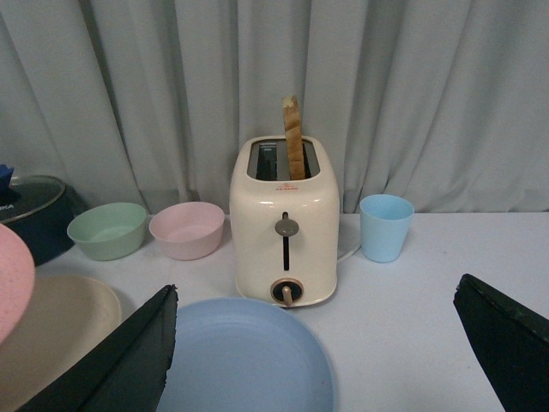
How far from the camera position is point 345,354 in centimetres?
38.1

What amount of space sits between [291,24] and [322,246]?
0.311m

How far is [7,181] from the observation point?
0.521 m

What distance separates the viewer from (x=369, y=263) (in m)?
0.516

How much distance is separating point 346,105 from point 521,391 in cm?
46.8

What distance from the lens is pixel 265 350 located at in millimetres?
382

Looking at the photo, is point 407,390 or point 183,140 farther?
point 183,140

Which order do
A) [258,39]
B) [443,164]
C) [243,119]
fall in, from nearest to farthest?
[258,39], [243,119], [443,164]

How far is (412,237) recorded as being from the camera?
57.1 centimetres

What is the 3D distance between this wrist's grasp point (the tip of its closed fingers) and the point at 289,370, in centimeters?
29.7

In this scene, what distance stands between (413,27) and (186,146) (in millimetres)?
377

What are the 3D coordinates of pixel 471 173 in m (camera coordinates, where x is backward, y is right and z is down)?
(-0.579, 0.335, -0.062)

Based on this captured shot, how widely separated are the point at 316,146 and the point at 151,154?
0.278 metres

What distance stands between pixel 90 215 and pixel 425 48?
0.578m

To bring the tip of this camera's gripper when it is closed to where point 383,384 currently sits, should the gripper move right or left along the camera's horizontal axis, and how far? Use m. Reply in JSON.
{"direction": "right", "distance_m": 0.104}

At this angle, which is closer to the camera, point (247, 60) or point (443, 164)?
point (247, 60)

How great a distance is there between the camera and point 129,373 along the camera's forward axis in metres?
0.075

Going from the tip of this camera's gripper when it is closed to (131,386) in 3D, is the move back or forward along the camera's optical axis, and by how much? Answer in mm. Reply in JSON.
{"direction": "back", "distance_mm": 24}

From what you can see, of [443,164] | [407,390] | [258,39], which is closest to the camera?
[407,390]

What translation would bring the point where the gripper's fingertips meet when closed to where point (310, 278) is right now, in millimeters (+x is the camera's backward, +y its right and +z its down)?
(-309, 35, 59)

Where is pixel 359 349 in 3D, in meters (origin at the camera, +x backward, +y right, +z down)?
(-0.386, 0.096, 0.159)

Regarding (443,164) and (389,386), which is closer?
(389,386)

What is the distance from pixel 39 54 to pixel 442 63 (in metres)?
0.558

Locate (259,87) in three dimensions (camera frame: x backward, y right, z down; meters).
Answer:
(-0.514, -0.023, -0.185)

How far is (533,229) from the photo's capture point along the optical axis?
1.914 feet

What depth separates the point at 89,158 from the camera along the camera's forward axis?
1.853 feet

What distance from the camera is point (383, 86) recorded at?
0.513 metres
